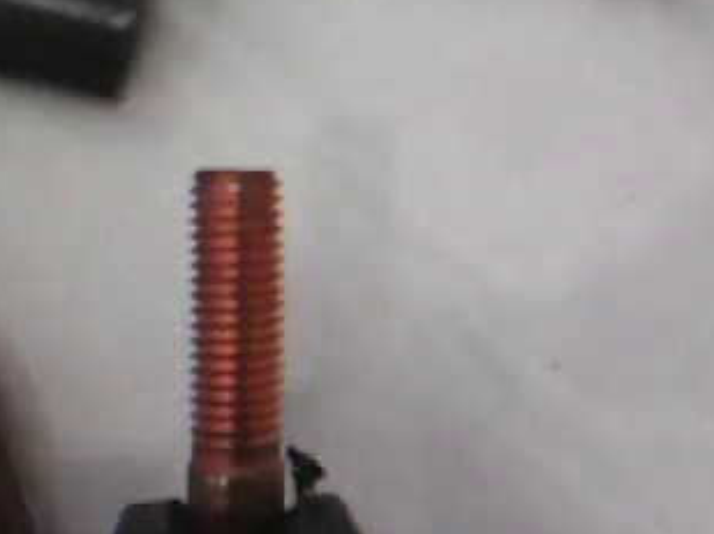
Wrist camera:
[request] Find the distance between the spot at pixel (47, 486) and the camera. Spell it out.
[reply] Fifteen centimetres
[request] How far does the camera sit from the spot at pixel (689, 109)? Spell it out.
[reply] Sixteen centimetres
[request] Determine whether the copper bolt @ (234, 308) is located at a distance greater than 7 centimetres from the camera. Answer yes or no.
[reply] Yes
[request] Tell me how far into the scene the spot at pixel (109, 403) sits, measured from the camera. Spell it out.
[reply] Fifteen centimetres
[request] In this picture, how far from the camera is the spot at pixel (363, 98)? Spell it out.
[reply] Fifteen centimetres
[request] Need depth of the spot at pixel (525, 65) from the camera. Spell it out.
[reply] Fifteen centimetres
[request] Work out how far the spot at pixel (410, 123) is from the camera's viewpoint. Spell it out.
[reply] Fifteen centimetres
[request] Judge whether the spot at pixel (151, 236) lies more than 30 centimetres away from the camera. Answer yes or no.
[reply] No
